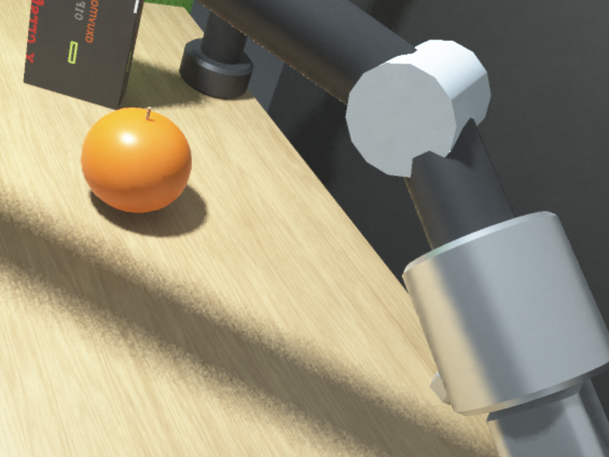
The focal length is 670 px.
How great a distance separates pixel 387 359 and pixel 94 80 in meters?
0.363

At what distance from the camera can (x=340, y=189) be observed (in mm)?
944

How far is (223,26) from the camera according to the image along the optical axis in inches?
27.00

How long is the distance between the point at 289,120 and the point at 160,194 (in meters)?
0.555

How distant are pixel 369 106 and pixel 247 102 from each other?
45.5 centimetres

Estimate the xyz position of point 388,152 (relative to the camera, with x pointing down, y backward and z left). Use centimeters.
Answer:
(-3.5, -30.4, -3.8)

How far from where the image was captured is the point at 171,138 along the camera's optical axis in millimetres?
504

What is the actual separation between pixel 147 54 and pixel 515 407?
0.604m

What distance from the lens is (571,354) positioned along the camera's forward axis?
0.835ft

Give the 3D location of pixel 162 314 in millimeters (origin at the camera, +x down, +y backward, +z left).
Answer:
(59, -464, 97)

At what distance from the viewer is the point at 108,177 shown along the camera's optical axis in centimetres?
48.9

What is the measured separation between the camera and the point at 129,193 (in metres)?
0.495

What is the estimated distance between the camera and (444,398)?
48.4cm

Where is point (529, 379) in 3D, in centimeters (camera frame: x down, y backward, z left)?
(5.8, -25.4, -8.7)

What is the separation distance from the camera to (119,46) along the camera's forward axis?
60.0 centimetres

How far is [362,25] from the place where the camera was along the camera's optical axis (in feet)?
0.982
